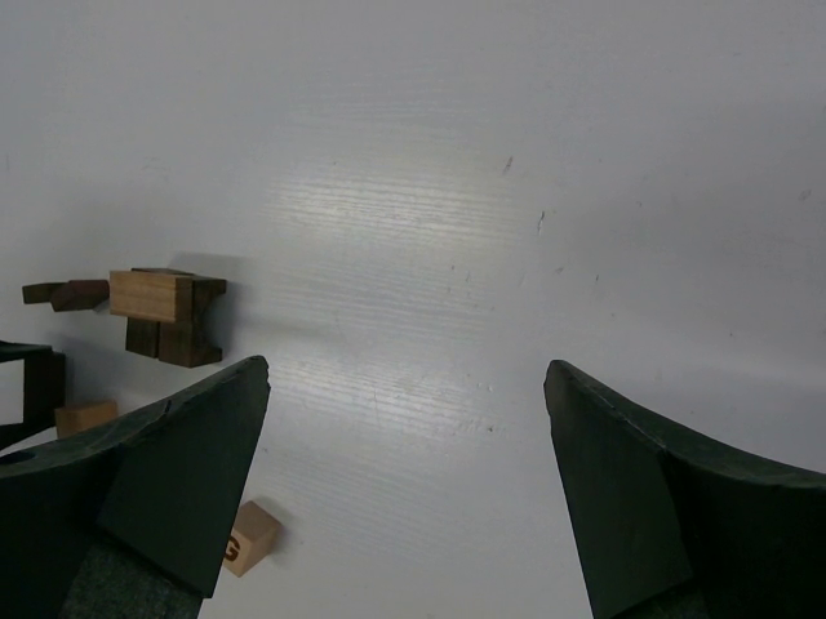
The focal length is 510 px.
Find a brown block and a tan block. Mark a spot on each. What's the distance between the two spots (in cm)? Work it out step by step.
Brown block: pixel (253, 535), depth ~ 33.4 cm
Tan block: pixel (159, 297), depth ~ 32.0 cm
Gap in the image plane ~ 16.7 cm
Depth gap = 33.4 - 32.0 = 1.4 cm
Straight-line distance = sqrt(gap in the image plane**2 + depth gap**2) = sqrt(16.7**2 + 1.4**2) = 16.8 cm
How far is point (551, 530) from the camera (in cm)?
28.5
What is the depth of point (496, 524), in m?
0.30
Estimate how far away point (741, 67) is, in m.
0.24
